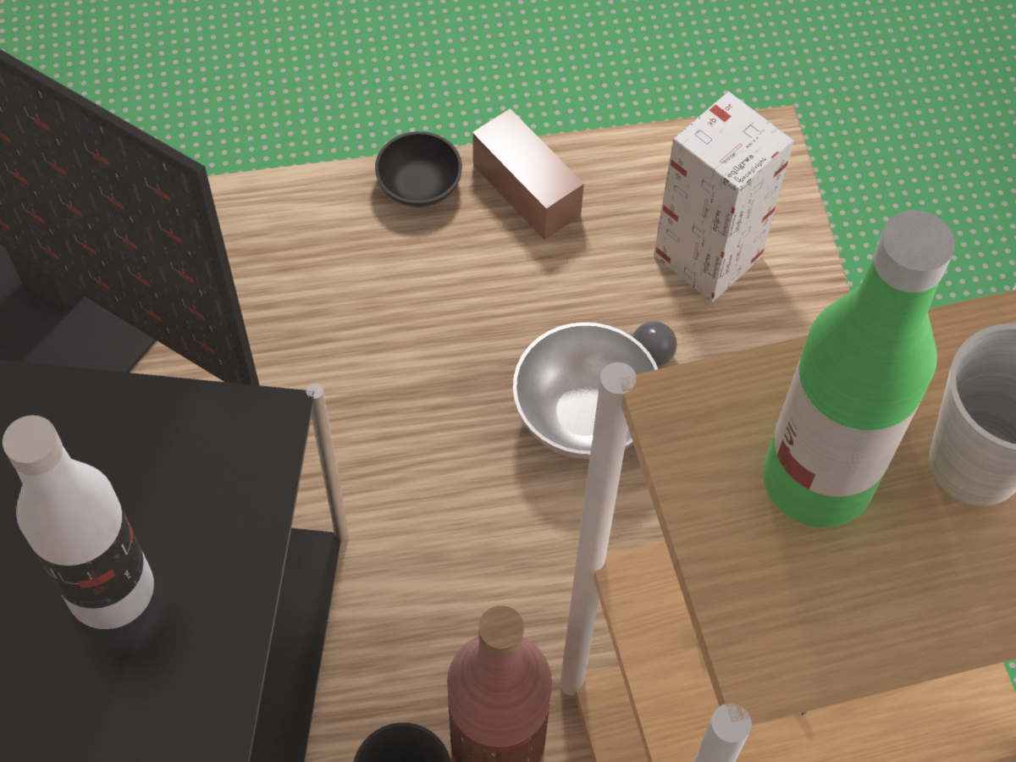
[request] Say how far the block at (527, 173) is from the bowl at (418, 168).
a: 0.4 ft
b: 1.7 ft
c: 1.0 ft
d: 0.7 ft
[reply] a
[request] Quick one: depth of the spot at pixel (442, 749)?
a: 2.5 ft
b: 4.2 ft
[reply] b
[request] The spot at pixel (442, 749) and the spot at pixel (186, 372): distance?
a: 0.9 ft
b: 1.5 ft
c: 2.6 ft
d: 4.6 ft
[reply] b
